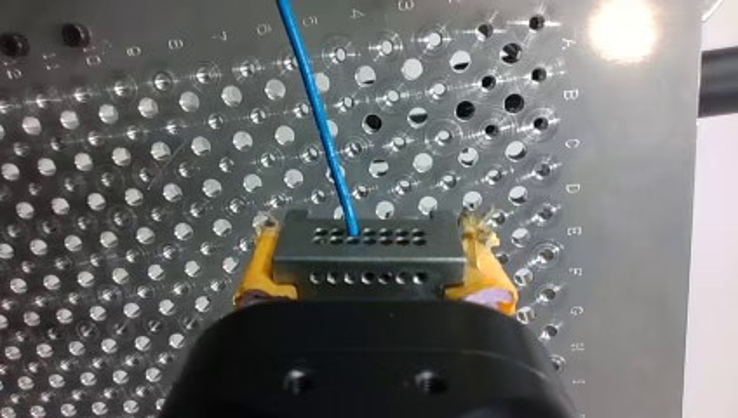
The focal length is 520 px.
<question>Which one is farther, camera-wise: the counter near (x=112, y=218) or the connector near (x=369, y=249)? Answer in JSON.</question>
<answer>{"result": "counter"}</answer>
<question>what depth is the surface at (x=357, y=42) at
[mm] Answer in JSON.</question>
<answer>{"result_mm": 220}</answer>
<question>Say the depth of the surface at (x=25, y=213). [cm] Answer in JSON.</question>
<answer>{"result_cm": 26.5}</answer>
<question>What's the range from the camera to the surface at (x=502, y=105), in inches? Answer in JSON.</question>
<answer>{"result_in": 8.7}</answer>
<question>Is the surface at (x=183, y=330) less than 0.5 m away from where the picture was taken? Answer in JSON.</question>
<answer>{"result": true}</answer>
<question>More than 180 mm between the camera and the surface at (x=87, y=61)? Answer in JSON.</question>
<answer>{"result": true}</answer>
